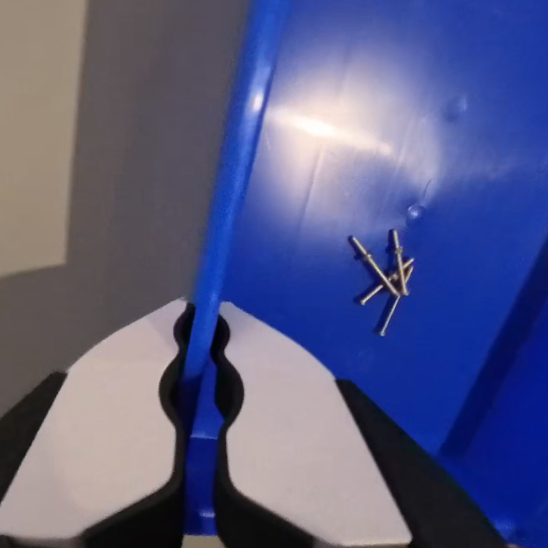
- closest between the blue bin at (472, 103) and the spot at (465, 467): The blue bin at (472, 103)
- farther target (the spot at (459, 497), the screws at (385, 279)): The screws at (385, 279)
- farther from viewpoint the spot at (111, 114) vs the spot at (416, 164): The spot at (416, 164)
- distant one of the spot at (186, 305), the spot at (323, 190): The spot at (323, 190)
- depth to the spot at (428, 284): 23 cm
